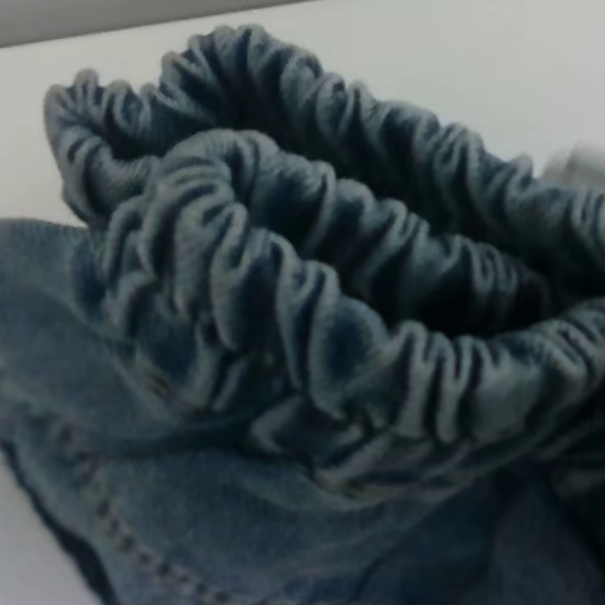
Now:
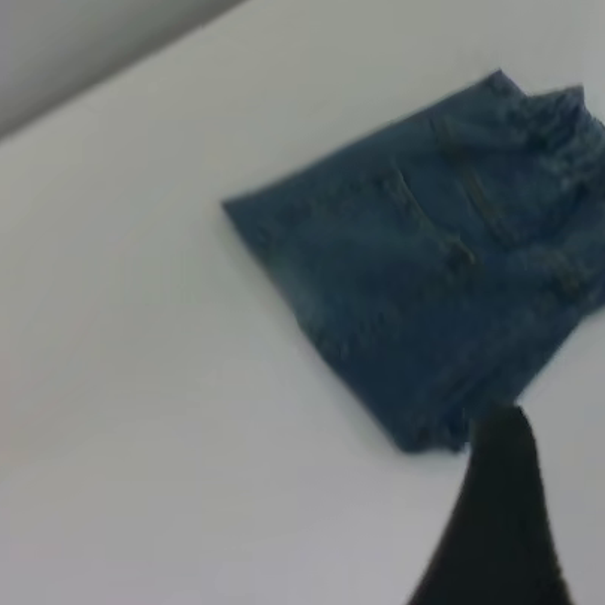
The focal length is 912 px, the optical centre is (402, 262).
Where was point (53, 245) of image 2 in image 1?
out of view
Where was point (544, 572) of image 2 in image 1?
on the gripper
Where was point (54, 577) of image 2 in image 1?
out of view
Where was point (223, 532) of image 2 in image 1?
out of view
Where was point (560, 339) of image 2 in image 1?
out of view
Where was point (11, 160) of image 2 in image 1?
out of view
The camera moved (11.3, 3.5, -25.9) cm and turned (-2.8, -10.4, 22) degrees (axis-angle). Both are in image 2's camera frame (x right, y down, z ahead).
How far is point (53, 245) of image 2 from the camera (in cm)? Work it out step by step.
In image 1: out of view, so can't triangulate
Depth by eye ≈ 56.4 cm
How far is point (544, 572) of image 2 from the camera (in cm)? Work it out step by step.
In image 1: it moves with the camera, so can't triangulate
Depth by eye ≈ 8.7 cm
